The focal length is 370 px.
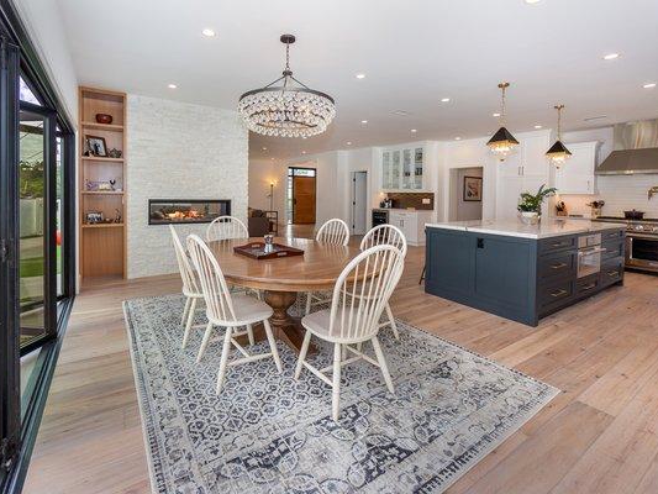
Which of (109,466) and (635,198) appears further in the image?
(635,198)

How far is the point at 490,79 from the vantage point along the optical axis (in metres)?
4.22

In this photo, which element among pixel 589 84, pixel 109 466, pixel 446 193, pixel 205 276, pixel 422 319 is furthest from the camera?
pixel 446 193

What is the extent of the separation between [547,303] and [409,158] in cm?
603

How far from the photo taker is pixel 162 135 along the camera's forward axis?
5112 millimetres

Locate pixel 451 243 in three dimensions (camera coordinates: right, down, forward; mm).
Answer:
(1372, -35, 4268)

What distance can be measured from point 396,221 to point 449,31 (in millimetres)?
6469

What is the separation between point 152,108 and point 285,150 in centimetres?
563

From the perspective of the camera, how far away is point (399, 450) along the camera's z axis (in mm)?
1765

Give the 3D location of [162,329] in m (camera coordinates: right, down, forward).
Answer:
(-1.46, 0.72, 3.21)

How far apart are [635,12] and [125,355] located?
4411 millimetres

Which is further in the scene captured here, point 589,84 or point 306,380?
point 589,84

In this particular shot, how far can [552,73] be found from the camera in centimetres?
401

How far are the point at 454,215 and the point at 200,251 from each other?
26.6 ft

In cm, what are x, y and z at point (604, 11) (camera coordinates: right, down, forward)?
(195, -167, 273)

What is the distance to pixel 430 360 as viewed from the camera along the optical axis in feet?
8.98

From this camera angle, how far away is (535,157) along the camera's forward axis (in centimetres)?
738

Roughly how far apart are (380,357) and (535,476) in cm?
88

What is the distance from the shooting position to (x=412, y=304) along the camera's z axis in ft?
13.6

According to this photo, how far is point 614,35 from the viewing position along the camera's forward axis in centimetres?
310

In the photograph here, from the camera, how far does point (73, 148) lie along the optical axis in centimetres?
398

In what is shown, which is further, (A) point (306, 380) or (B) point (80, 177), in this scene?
(B) point (80, 177)

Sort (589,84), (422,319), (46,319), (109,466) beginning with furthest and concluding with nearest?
1. (589,84)
2. (422,319)
3. (46,319)
4. (109,466)
